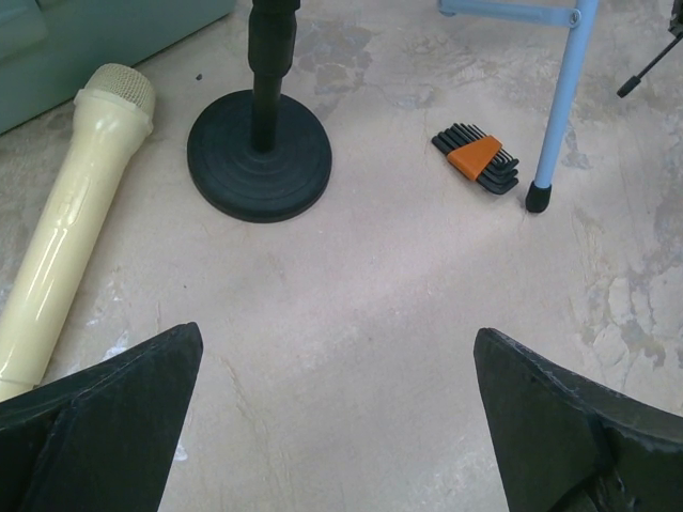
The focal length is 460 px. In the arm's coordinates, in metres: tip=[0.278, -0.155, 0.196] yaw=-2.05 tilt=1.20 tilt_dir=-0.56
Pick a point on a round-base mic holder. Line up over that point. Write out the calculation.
Round-base mic holder: pixel (261, 186)
Going straight down, the gripper lands at: (290, 385)
Offset right in the image ~ -0.031 m
Offset up in the image ~ 0.138 m
Image right, in the arm's axes = (cos(yaw), sin(yaw)) = (cos(-2.05), sin(-2.05)) = (-0.461, -0.887)
Image up, in the arm's axes = (-sin(yaw), cos(yaw)) = (0.887, -0.461)
Move = offset right * image right + offset up * image up = -0.031 * (-0.461, -0.887) + 0.138 * (0.887, -0.461) = (0.137, -0.036) m
Target = tip + move = (0.278, -0.155) + (0.137, -0.036) = (0.415, -0.191) m
Distance to move = sqrt(0.137**2 + (-0.036)**2) = 0.142 m
Lined up before moving (within 0.02 m)? 0.142 >= 0.02, so no
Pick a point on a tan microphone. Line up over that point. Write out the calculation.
Tan microphone: pixel (115, 98)
Going straight down, the gripper lands at: (290, 385)
Offset right in the image ~ -0.129 m
Offset up in the image ~ 0.173 m
Image right, in the arm's axes = (cos(yaw), sin(yaw)) = (cos(-2.05), sin(-2.05)) = (-0.461, -0.887)
Image up, in the arm's axes = (-sin(yaw), cos(yaw)) = (0.887, -0.461)
Move = offset right * image right + offset up * image up = -0.129 * (-0.461, -0.887) + 0.173 * (0.887, -0.461) = (0.213, 0.035) m
Target = tip + move = (0.278, -0.155) + (0.213, 0.035) = (0.491, -0.120) m
Distance to move = sqrt(0.213**2 + 0.035**2) = 0.216 m
Lined up before moving (within 0.02 m)? 0.216 >= 0.02, so no
